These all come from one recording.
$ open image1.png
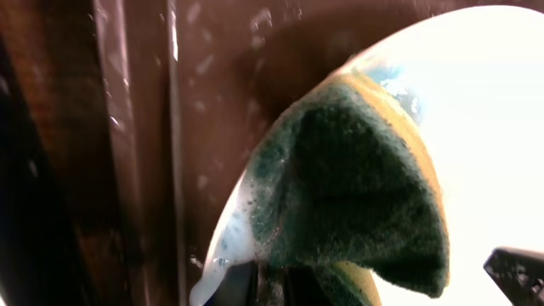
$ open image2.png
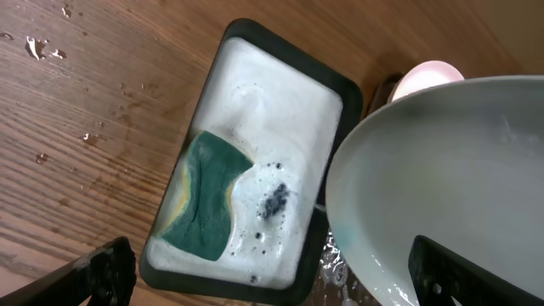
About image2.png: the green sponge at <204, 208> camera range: 26.6 cm
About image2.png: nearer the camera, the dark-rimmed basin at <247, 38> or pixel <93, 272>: Pixel <93, 272>
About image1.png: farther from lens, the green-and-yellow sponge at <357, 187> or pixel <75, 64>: The green-and-yellow sponge at <357, 187>
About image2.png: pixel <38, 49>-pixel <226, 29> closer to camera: Pixel <38, 49>
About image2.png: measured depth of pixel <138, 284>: 26.8 cm
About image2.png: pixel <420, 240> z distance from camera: 9.0 cm
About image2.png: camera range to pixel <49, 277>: 6.6 cm
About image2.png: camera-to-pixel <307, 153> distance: 34.2 cm
